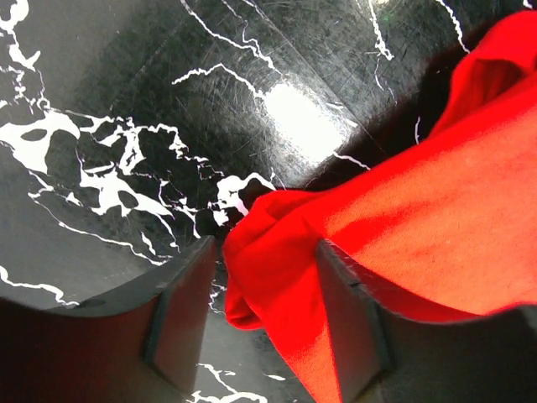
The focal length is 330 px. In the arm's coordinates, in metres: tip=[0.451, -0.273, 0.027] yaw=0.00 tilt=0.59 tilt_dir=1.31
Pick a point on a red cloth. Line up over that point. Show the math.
Red cloth: pixel (439, 220)
Where the gripper would land: (265, 246)
Gap right in the picture ≈ 0.070 m
Gap up in the picture ≈ 0.016 m
Picture right, in the arm's axes = (cos(yaw), sin(yaw)) = (cos(0.00), sin(0.00)) = (1.000, 0.000)
Picture up, in the arm's axes = (-sin(yaw), cos(yaw)) = (0.000, 1.000)
Move = gap right × picture right + gap up × picture up = 0.070 × (1.000, 0.000) + 0.016 × (0.000, 1.000) = (0.070, 0.016) m
New position = tip + move = (0.451, -0.273) + (0.070, 0.016) = (0.521, -0.257) m
Distance to move = √(0.070² + 0.016²) = 0.072 m
Lined up to begin with (within 0.02 m)? 0.072 ≥ 0.02, so no
